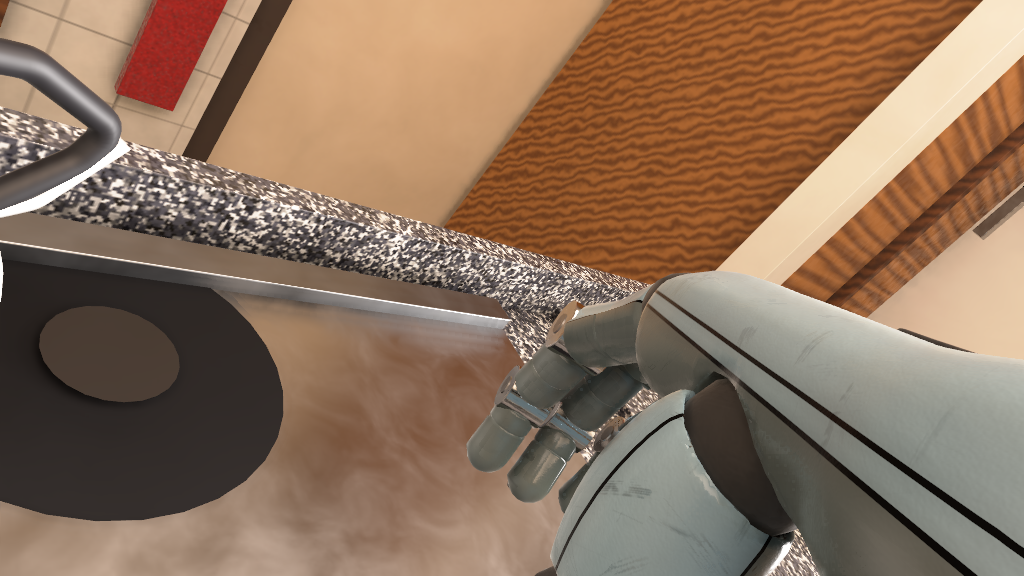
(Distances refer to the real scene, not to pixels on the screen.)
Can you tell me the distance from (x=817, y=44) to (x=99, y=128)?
5.568 ft

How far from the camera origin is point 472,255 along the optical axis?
88.5cm

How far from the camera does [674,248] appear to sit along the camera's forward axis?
5.997 feet

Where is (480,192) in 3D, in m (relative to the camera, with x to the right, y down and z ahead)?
(-0.107, -0.324, 2.346)

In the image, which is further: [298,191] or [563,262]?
[563,262]

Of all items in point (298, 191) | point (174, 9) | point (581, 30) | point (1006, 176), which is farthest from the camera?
point (581, 30)

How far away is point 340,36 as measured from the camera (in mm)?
1800

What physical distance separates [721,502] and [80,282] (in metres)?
0.56

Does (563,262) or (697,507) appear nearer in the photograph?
(697,507)

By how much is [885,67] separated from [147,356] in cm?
160.5

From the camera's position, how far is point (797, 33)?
5.530ft

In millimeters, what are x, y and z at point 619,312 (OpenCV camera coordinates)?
(26, 6, 170)

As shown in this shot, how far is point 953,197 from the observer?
66.88 inches

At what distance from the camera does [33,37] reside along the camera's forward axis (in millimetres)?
1370

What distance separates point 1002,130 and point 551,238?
1.16 metres

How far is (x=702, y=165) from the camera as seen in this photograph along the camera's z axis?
1807 millimetres

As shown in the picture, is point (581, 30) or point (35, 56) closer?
point (35, 56)

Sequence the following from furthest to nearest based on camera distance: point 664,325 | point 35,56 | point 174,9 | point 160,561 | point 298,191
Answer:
point 174,9 > point 298,191 > point 160,561 > point 35,56 > point 664,325

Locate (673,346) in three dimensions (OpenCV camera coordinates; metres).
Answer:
(0.030, 0.011, 0.127)

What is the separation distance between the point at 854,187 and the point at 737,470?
1.54 meters

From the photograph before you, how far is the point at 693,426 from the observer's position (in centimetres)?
10.5

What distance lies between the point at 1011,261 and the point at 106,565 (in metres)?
2.42

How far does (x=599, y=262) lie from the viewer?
1.98m
